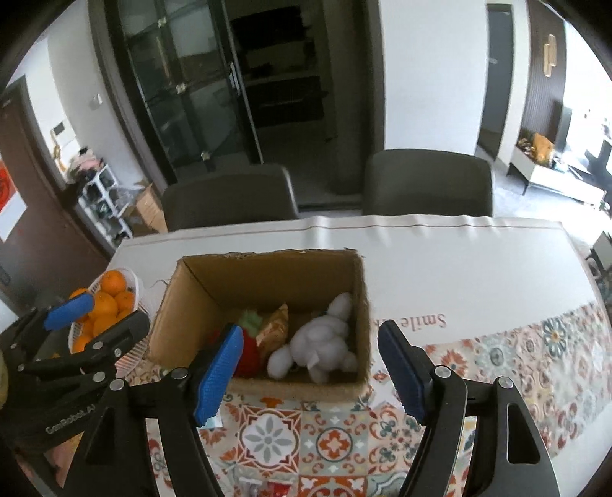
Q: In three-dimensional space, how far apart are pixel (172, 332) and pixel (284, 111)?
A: 3071 mm
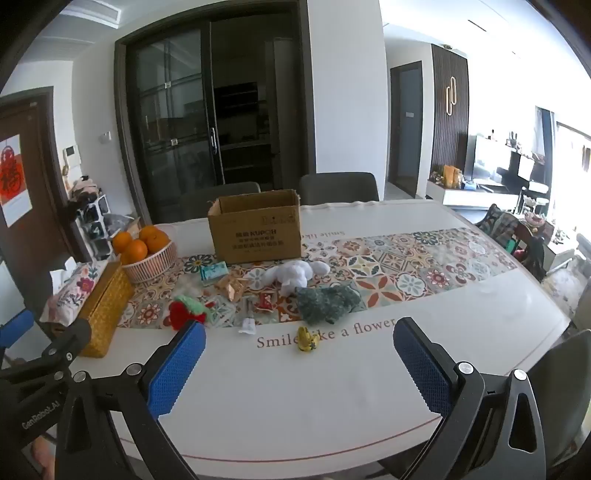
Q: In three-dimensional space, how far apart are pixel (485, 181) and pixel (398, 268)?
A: 3538 mm
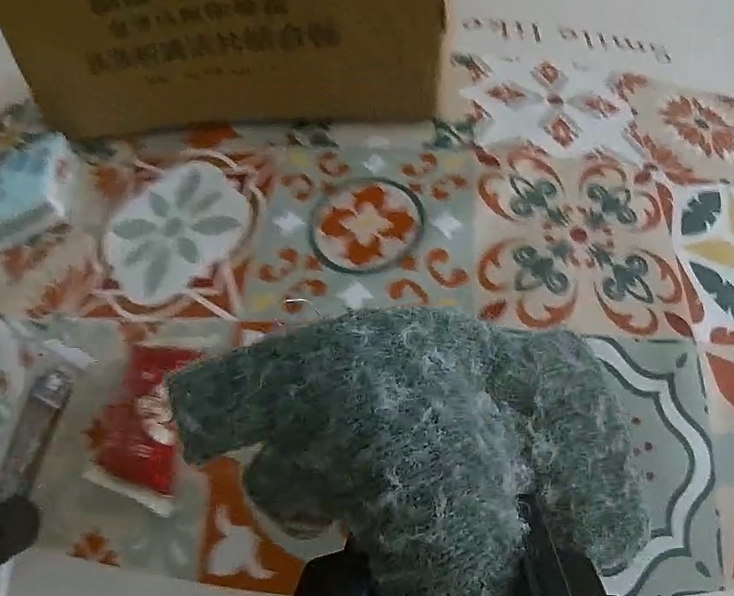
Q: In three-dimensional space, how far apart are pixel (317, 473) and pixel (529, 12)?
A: 357 mm
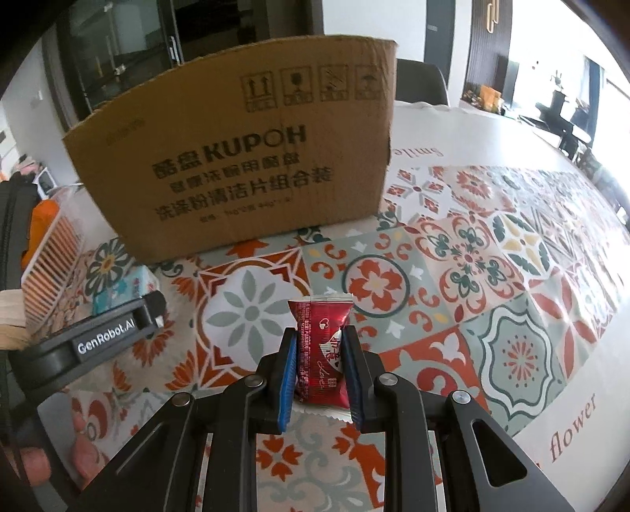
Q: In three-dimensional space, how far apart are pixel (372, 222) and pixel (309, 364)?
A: 150 mm
